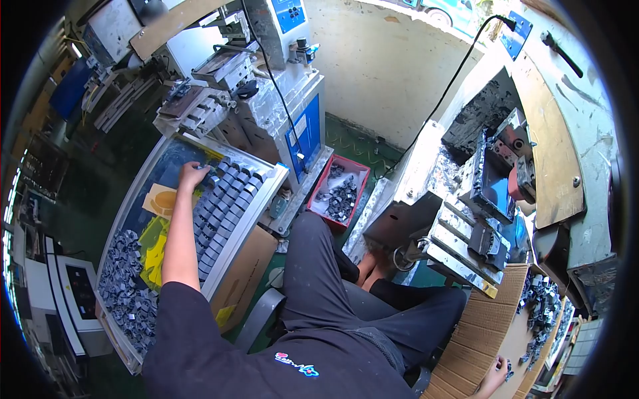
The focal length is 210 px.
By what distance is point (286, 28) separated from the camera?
0.420m

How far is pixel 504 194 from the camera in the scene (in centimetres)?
29.5

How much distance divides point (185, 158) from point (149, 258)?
1.236 ft

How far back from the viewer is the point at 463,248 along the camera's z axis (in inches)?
10.92

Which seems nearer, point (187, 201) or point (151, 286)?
point (187, 201)

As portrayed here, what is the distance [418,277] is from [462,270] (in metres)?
0.883

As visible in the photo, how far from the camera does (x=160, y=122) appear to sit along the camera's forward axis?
0.386 m

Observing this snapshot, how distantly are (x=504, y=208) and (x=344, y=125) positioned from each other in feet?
4.130

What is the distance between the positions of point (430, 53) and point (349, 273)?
3.418ft

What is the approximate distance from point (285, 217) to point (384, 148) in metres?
0.813

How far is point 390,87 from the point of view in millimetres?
908

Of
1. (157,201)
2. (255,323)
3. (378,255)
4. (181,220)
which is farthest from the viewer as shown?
(378,255)

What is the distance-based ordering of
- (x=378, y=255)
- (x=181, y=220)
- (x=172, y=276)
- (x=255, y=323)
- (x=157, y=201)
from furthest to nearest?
(x=378, y=255) > (x=157, y=201) > (x=255, y=323) > (x=181, y=220) > (x=172, y=276)

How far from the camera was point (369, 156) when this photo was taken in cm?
129.1

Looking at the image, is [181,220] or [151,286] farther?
[151,286]

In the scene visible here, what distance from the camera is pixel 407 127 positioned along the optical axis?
3.549 feet

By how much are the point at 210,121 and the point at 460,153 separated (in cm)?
69.3

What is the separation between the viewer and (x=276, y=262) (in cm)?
116.9

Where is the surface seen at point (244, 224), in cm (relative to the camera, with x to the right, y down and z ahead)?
(-17.0, 4.5, 50.1)

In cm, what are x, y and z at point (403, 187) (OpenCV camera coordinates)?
(25.8, -5.4, 53.9)

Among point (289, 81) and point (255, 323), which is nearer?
point (255, 323)

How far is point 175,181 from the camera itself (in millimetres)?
604

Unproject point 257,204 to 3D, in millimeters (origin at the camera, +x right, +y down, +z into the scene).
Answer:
(-140, -7, 514)
